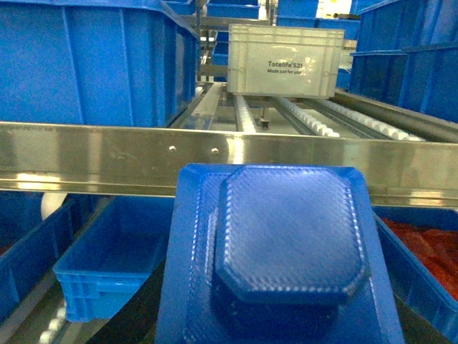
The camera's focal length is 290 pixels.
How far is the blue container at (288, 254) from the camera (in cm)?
6.4
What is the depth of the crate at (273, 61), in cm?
100.3
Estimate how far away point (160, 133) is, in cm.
37.4
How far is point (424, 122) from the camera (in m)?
0.623
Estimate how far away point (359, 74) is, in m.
1.158
